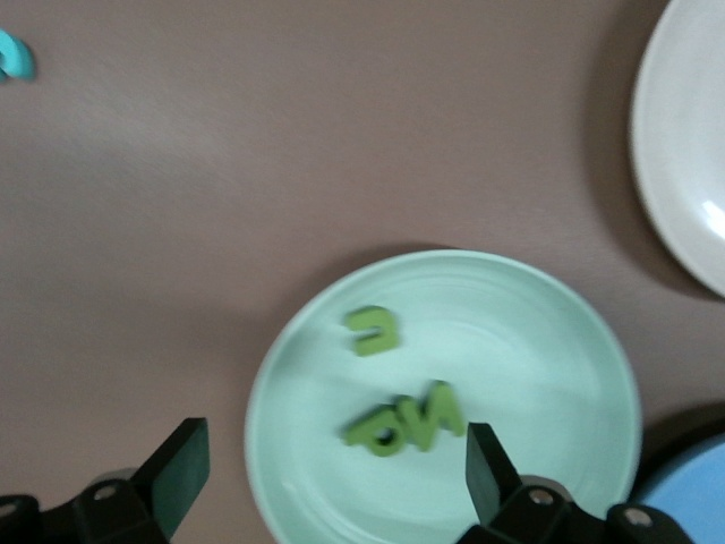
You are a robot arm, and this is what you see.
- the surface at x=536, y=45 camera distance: 8.8 in
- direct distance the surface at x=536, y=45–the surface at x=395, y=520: 10.5 in
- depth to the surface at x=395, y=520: 9.7 in
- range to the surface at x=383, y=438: 9.4 in
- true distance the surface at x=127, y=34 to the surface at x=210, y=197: 3.5 in
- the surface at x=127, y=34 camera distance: 8.5 in
